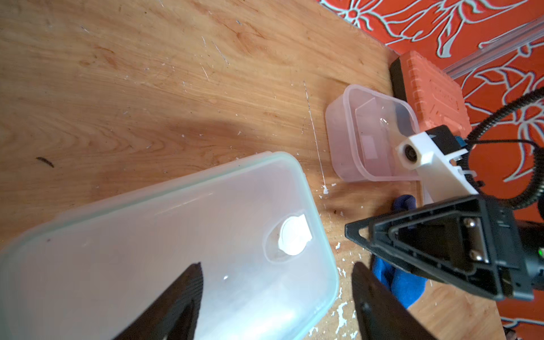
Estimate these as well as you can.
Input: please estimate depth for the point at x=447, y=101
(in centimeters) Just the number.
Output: 47.6
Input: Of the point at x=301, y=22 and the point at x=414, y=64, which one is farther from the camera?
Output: point at x=414, y=64
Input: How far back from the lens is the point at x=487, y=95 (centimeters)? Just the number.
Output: 58.8
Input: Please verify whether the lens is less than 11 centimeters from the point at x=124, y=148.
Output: no
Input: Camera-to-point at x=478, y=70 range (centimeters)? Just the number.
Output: 61.1
